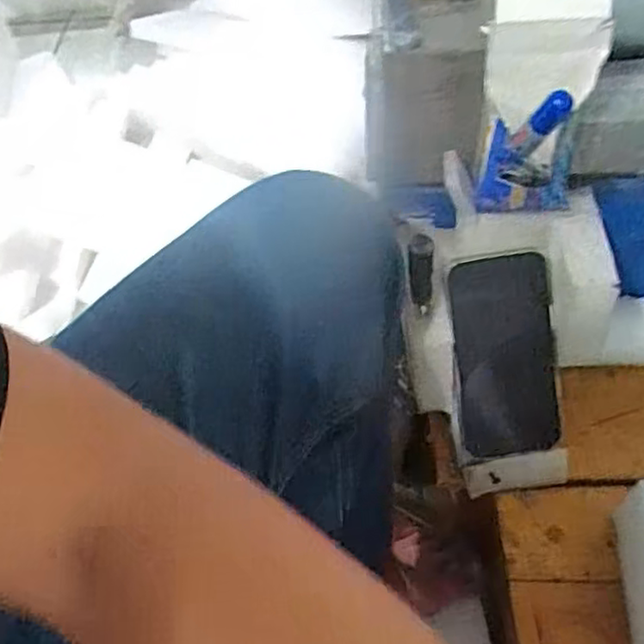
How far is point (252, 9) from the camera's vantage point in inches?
55.14

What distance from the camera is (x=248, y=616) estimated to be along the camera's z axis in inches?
8.82

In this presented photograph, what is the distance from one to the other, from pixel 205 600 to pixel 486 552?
2.082 ft

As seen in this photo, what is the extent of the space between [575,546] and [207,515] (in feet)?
1.340

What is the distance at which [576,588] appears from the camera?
528mm

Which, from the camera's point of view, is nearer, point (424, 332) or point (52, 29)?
point (424, 332)

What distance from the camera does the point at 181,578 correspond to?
225 mm

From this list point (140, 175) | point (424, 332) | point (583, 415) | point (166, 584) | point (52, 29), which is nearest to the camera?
point (166, 584)

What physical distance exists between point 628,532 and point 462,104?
337 millimetres

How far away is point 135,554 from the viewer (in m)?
0.225

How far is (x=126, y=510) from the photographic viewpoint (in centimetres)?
22.7

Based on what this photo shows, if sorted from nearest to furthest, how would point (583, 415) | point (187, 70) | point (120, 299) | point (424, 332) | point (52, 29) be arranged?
point (120, 299), point (424, 332), point (583, 415), point (187, 70), point (52, 29)

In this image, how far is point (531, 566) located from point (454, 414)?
0.426 ft

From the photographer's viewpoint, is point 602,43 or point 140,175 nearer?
point 602,43

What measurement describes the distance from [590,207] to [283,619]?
0.395 m

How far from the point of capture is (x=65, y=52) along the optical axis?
1772 millimetres

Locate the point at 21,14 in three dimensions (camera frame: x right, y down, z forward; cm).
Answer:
(-76.0, -77.6, 172.4)

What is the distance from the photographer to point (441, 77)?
0.463 meters

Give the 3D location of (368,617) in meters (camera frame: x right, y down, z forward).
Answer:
(0.016, 0.101, 0.235)

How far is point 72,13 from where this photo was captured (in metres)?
1.752

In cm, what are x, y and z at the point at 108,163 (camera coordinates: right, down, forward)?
(-36.8, -27.3, 118.0)

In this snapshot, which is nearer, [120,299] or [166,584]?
[166,584]

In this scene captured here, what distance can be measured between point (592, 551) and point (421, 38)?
1.316 ft
